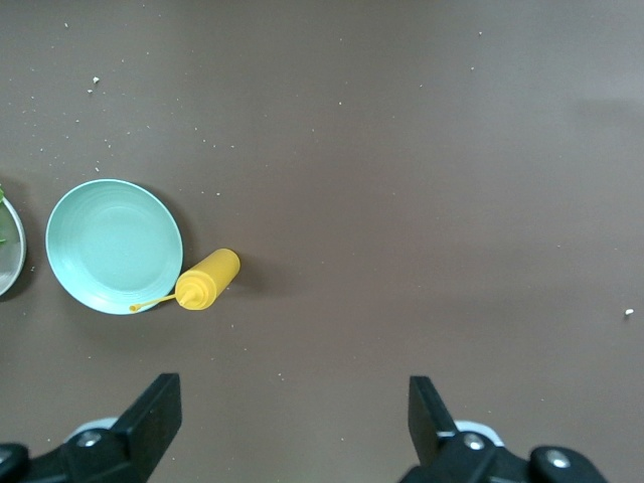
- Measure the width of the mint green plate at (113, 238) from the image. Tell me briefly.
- Looks like 19.3 centimeters.
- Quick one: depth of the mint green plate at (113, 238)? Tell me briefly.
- Approximately 57.4 centimeters.
